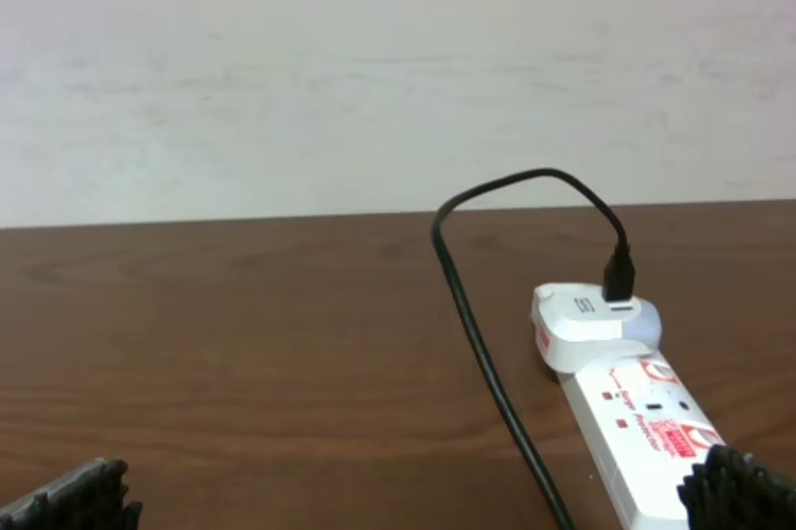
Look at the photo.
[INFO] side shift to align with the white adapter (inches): right 5.2
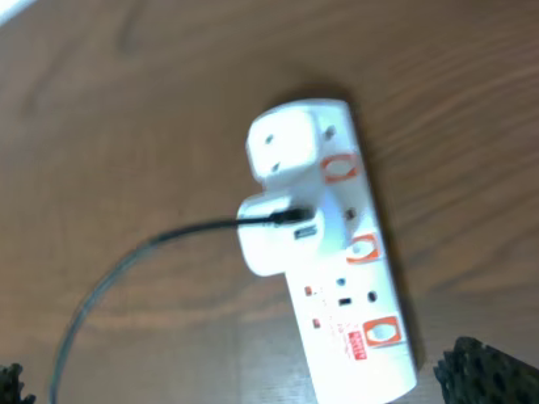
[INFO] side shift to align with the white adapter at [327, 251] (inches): right 2.6
